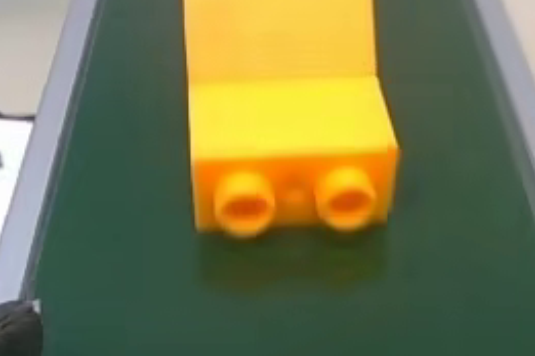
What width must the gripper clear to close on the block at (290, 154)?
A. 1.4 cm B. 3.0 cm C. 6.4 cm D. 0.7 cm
B
